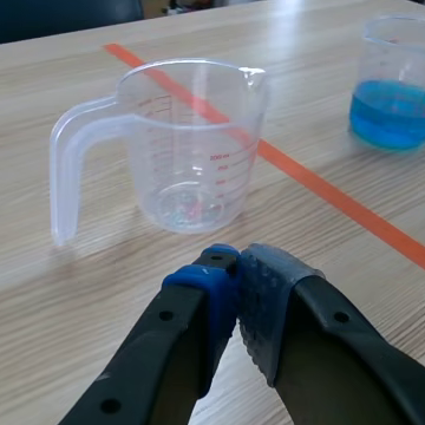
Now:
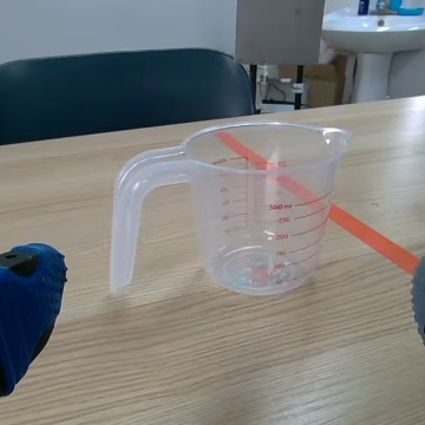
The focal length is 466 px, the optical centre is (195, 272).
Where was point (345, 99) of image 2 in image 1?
out of view
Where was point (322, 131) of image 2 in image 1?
[245, 73]
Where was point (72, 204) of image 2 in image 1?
out of view
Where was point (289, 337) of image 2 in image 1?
hidden
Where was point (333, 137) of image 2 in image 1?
[257, 79]
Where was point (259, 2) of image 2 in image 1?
out of view
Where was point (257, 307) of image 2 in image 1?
[198, 245]
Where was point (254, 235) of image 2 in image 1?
[187, 179]
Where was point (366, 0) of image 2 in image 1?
out of view
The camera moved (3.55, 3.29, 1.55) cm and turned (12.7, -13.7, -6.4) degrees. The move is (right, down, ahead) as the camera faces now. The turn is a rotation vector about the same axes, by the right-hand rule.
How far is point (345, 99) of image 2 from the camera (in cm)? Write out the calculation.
Same point in image 1: out of view, so can't triangulate
Depth ~ 223.2 cm
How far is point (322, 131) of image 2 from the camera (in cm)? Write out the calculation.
Same point in image 1: (245, 73)
Lens distortion: small
With the camera's turn undone = (245, 73) rotated by (-12.7, 13.7, 6.4) degrees = (372, 191)
Shift in y = 191 - 131 = 60 px
Pixels from centre = 191 - 272 = -81 px
Depth = (focal length * move down - pixels from centre * move ahead) / shift = (466 * 3.29 - (-81) * 1.55) / 60 = (1533.14 - (-125.55)) / 60 = 1658.69 / 60 = 27.6 cm
